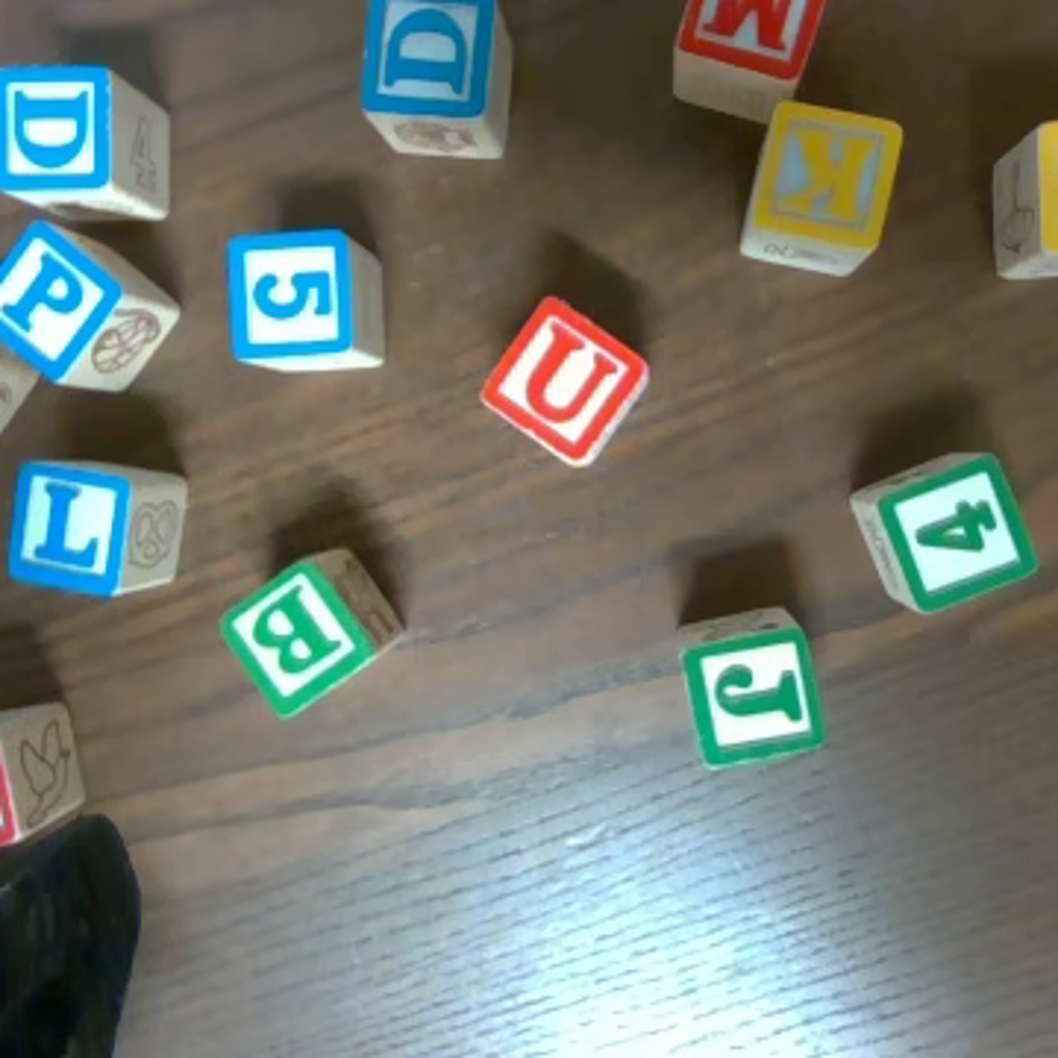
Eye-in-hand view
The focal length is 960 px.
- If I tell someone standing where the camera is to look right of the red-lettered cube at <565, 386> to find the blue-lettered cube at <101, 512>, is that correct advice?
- No.
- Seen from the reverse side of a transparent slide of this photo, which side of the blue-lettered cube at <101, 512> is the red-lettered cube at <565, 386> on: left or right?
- Left.
